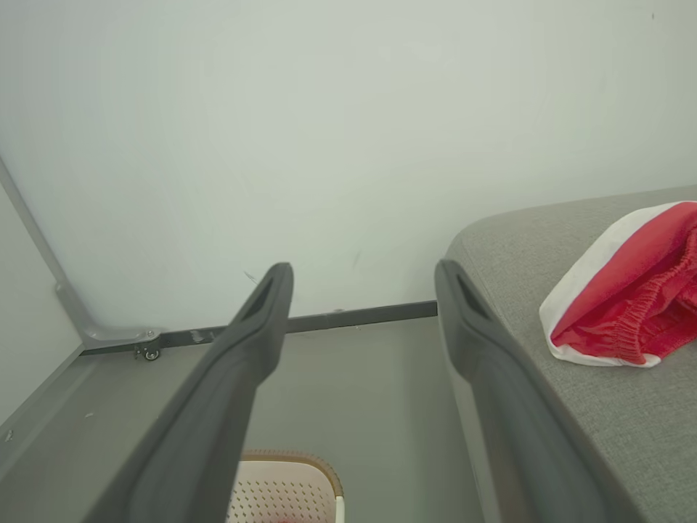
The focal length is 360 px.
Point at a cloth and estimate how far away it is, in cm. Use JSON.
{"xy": [694, 267], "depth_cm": 22.7}
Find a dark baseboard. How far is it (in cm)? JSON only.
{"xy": [348, 318], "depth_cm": 95.1}
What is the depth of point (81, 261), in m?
0.903
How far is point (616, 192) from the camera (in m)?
0.748
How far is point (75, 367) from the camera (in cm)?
93.4
